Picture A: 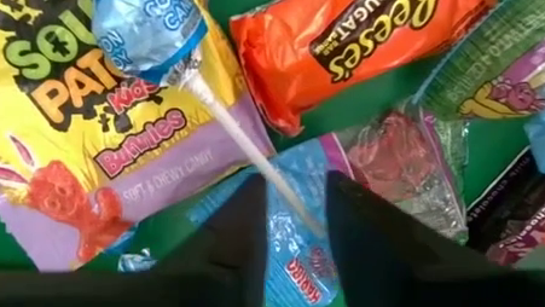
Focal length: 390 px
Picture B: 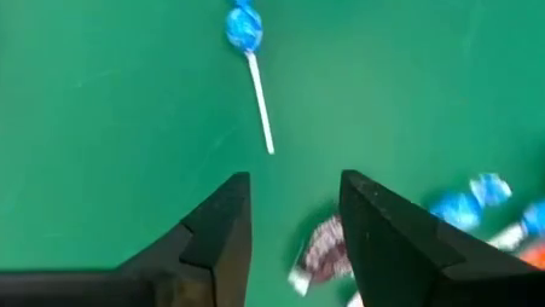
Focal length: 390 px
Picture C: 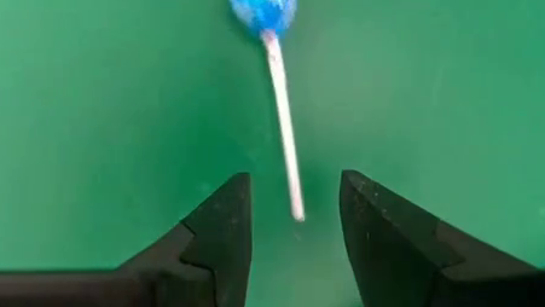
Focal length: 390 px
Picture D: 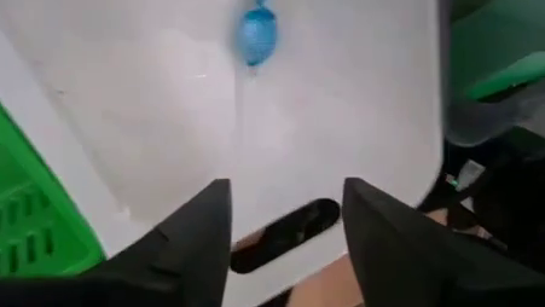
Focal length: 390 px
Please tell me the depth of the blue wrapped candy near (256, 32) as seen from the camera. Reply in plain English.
I'd estimate 17.3 centimetres.

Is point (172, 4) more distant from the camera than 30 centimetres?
No

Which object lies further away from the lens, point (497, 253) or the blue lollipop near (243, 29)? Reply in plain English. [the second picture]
The blue lollipop near (243, 29) is the more distant one.

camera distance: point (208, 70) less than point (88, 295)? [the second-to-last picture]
No

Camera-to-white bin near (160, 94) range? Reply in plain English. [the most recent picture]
I'd say 17.9 centimetres.

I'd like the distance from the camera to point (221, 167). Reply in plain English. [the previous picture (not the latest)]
12.6 centimetres.

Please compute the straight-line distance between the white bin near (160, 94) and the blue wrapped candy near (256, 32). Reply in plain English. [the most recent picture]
5.3 centimetres

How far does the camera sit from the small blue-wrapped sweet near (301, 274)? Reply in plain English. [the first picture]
I'd estimate 13.8 centimetres.

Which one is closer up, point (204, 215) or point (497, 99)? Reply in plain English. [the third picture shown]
Point (204, 215), it seems.

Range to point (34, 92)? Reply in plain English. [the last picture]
The depth is 13.9 centimetres.

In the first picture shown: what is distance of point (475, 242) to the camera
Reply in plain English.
Roughly 14.5 centimetres.

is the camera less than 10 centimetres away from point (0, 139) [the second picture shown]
No

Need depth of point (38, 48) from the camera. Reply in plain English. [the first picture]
Close to 8.7 centimetres.

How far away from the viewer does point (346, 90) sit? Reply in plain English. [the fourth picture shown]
Point (346, 90) sits about 19.6 centimetres away.

